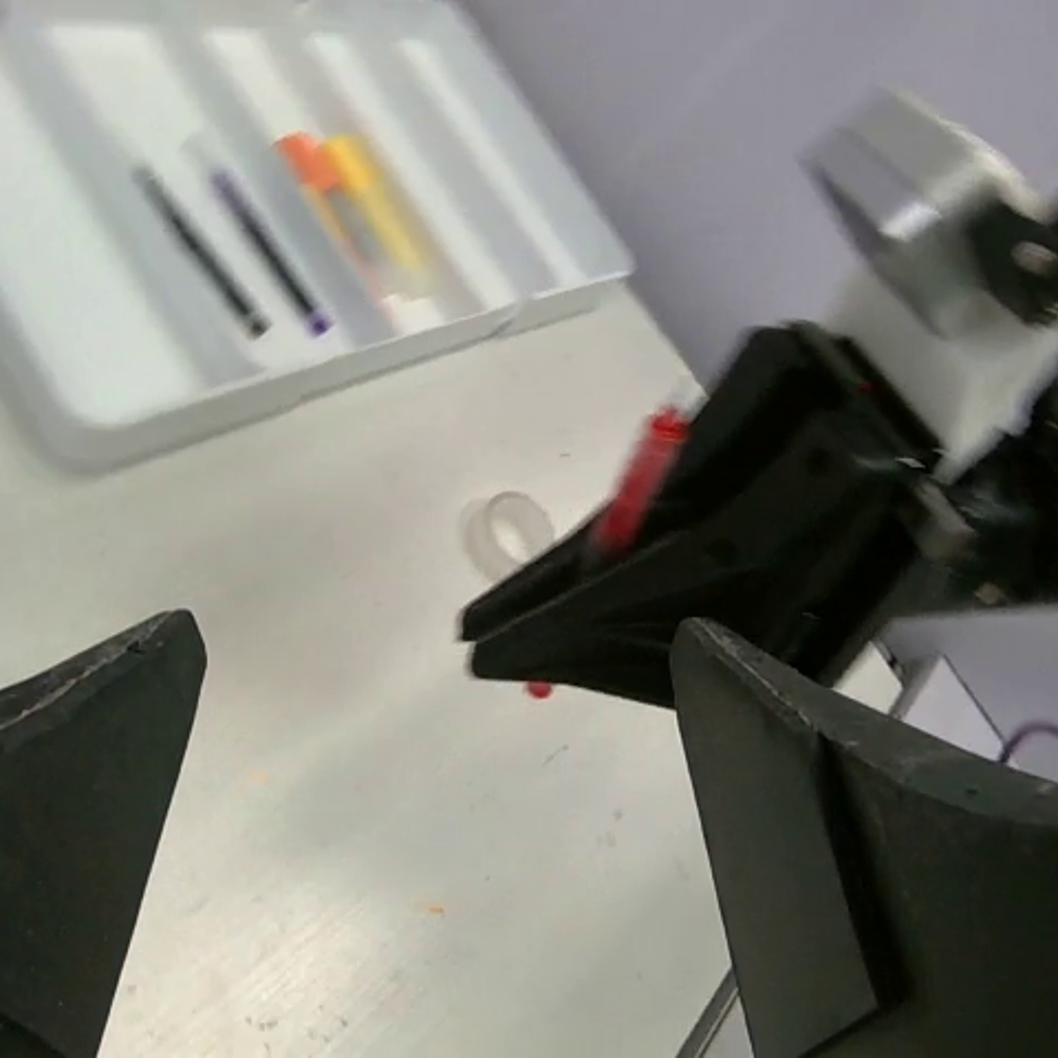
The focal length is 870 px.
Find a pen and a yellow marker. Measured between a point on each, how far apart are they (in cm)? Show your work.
Pen: pixel (175, 219), depth ≈ 47.5 cm
Yellow marker: pixel (360, 177), depth ≈ 55.8 cm
Difference in the image plane ≈ 10.9 cm
Depth difference = 55.8 - 47.5 = 8.3 cm
Straight-line distance = sqrt(difference in the image plane^2 + depth difference^2) = sqrt(10.9^2 + 8.3^2) = 13.7 cm
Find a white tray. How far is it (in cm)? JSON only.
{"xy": [7, 115], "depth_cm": 44.9}
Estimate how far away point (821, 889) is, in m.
0.087
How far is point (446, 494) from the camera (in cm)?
51.2
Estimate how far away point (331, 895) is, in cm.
37.8
